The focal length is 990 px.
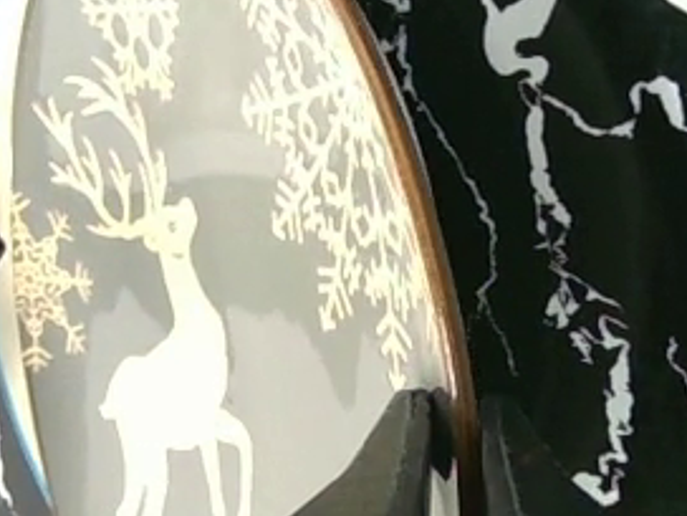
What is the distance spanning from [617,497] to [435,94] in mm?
98

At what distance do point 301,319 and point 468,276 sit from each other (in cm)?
4.6

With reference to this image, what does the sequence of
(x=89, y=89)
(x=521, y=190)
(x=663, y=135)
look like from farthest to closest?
(x=89, y=89), (x=521, y=190), (x=663, y=135)

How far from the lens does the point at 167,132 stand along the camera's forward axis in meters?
0.234

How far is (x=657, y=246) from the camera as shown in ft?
0.619

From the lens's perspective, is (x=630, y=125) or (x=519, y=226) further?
(x=519, y=226)

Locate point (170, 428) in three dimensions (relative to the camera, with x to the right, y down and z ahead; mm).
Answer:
(-43, 43, 255)

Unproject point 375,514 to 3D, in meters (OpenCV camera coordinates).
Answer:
(0.003, 0.025, 0.096)

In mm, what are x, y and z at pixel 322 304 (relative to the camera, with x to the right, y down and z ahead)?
(-4, 9, 192)

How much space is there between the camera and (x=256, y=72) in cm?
19.8

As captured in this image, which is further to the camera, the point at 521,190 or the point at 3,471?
the point at 3,471

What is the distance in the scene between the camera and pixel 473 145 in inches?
8.63

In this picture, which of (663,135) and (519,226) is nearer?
(663,135)

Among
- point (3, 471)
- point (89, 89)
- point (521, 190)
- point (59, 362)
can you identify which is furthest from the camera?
point (3, 471)

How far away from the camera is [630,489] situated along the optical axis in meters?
0.200

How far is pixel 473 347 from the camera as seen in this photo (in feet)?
0.742

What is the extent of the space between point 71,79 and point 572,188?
0.446ft

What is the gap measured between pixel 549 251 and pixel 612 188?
0.021 m

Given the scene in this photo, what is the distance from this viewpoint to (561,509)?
0.311ft

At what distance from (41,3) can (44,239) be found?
0.219ft

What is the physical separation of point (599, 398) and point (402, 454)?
98 mm

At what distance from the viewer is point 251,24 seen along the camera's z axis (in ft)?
0.644

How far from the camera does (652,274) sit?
0.625ft
